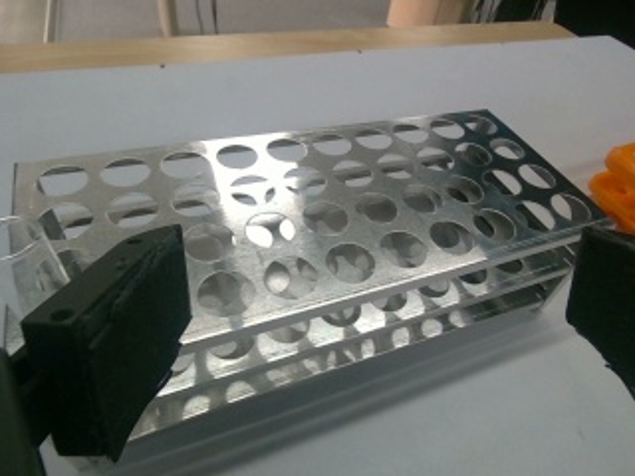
what depth is the metal rack at column 310, row 217 at approximately 174 millimetres
Identify the one closer to the camera: the surface at column 221, row 80 or the surface at column 145, row 195. the surface at column 145, row 195
What's the length of the vector from the surface at column 185, row 451 to the metal rack at column 310, row 217? approximately 110 millimetres
Could you estimate how far the surface at column 495, row 171 is from the camera? approximately 212 millimetres
am i right that the surface at column 485, row 324 is further from camera than the surface at column 185, row 451
True or false? true
how far away is the surface at column 221, row 80 from the surface at column 485, row 324 approximately 297 millimetres
